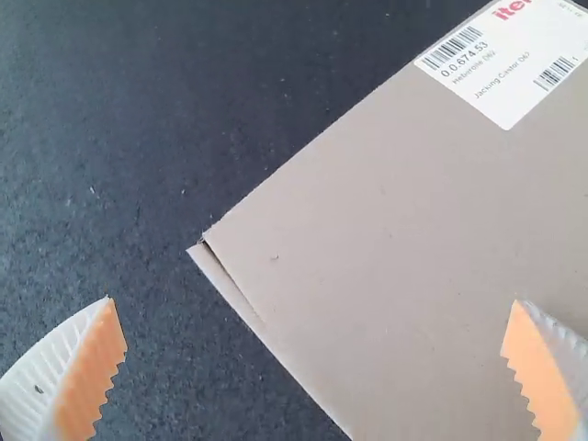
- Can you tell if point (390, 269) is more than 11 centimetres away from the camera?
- yes
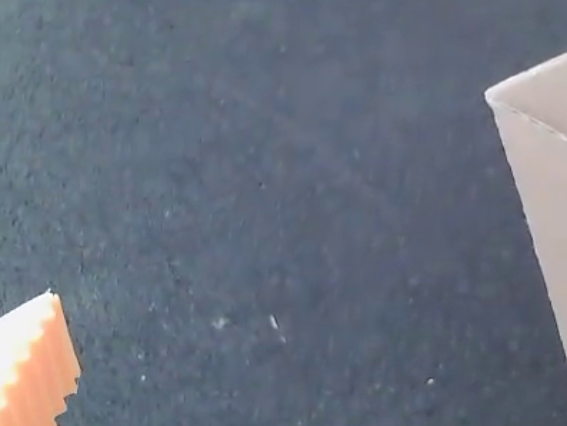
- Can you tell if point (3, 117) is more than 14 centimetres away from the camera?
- yes
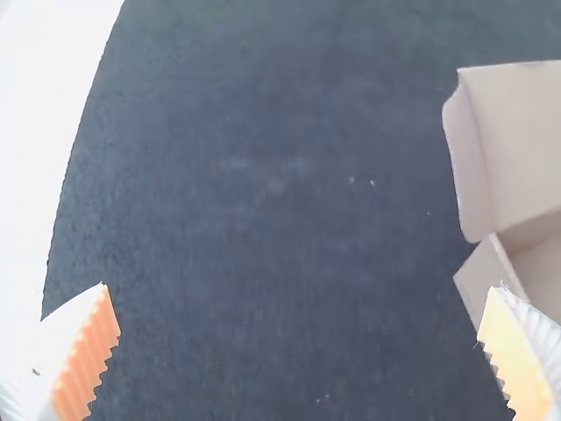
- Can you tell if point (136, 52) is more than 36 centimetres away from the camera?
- yes
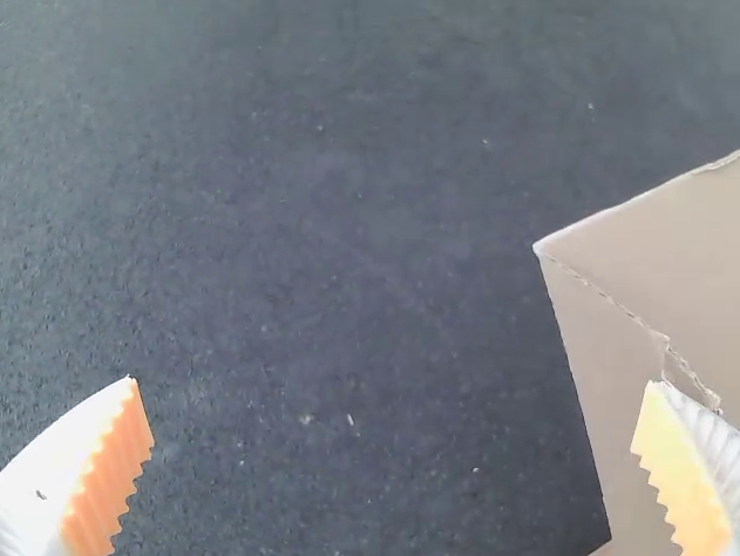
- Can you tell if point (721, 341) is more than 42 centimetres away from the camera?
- no
